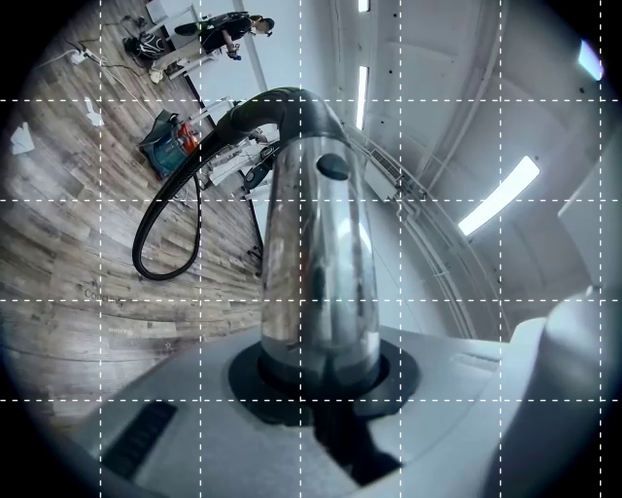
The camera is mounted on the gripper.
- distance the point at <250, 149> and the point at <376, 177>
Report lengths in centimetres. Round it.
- Roughly 245 cm.
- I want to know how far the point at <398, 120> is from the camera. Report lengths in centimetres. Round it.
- Roughly 203 cm.
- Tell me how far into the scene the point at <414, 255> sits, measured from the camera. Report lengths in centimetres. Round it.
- Roughly 264 cm.
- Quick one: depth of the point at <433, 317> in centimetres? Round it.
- Roughly 215 cm.
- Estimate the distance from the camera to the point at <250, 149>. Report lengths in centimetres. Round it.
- Roughly 181 cm.
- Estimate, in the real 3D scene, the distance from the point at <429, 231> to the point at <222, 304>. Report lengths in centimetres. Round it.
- Roughly 335 cm.
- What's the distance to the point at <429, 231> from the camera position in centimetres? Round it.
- Roughly 239 cm.
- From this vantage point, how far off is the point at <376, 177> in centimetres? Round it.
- Roughly 281 cm.
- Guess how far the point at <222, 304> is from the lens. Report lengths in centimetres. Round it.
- Roughly 117 cm.
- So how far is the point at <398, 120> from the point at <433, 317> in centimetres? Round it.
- Roughly 376 cm.
